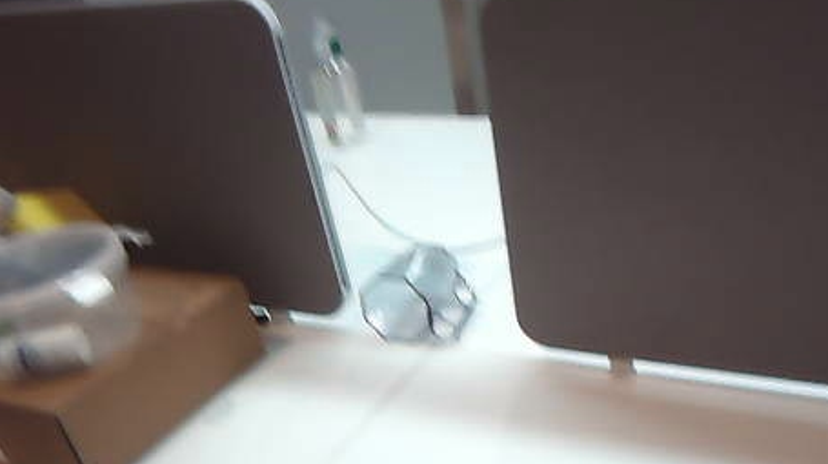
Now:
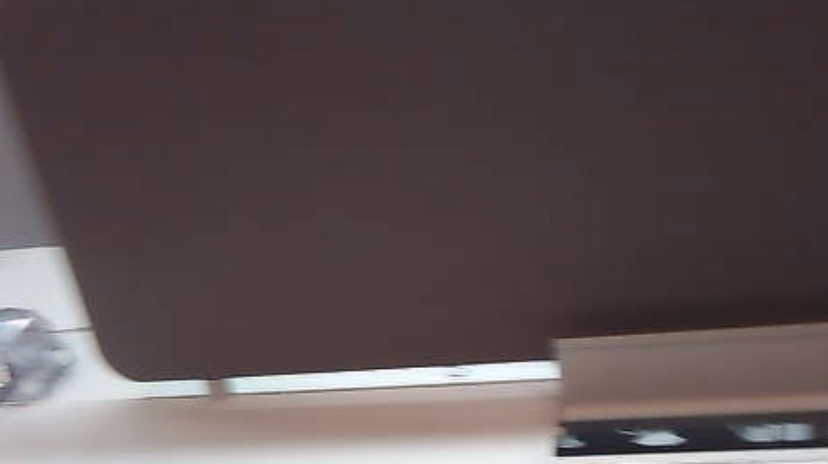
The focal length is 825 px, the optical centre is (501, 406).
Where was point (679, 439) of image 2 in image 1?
out of view
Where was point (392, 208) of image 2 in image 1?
out of view
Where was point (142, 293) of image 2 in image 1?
[572, 278]
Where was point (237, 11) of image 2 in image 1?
[750, 25]
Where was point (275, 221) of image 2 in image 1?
[728, 234]
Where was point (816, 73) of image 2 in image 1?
out of view
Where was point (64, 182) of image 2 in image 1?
[521, 171]
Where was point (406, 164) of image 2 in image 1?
out of view
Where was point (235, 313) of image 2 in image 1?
[660, 310]
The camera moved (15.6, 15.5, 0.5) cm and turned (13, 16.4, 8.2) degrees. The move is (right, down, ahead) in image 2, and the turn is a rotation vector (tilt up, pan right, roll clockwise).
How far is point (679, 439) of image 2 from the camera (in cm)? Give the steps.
Same point in image 1: out of view, so can't triangulate
Estimated depth ≈ 60.6 cm
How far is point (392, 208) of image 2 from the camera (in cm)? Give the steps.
Same point in image 1: out of view, so can't triangulate
Estimated depth ≈ 64.6 cm
